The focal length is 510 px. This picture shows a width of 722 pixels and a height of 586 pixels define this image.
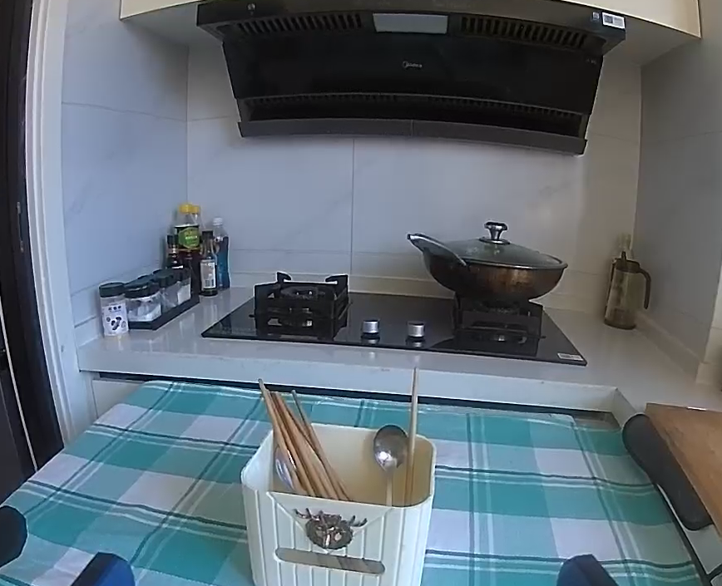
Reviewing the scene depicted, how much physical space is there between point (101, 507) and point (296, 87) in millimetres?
1025

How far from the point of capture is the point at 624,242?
1298mm

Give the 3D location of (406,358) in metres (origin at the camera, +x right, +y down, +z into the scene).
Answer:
(0.080, 0.115, 0.893)

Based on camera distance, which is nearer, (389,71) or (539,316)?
(539,316)

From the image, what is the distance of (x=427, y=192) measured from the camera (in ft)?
4.429

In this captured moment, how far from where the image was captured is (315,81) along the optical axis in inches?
46.03

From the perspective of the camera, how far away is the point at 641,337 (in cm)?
111.9

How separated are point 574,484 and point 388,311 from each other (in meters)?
0.663

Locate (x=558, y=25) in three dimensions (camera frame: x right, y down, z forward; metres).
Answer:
(0.397, -0.572, 0.895)

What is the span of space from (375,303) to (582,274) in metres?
0.587

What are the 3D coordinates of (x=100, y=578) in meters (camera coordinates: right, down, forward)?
(-0.059, 0.061, 0.090)

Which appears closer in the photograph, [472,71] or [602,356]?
[602,356]

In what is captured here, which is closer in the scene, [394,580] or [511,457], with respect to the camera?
[394,580]

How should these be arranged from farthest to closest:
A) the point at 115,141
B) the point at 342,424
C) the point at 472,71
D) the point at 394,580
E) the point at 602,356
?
the point at 472,71 > the point at 115,141 > the point at 602,356 > the point at 342,424 > the point at 394,580

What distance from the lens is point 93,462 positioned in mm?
614

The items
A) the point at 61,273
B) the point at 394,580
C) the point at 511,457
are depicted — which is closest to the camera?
the point at 394,580

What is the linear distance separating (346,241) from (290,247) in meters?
0.156

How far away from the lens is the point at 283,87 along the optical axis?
1.187m

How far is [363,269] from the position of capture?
1.412m

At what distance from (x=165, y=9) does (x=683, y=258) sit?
1.254 metres

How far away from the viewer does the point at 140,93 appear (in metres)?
1.108

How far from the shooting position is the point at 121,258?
1.087 meters

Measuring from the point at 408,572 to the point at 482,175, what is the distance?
1.125 metres
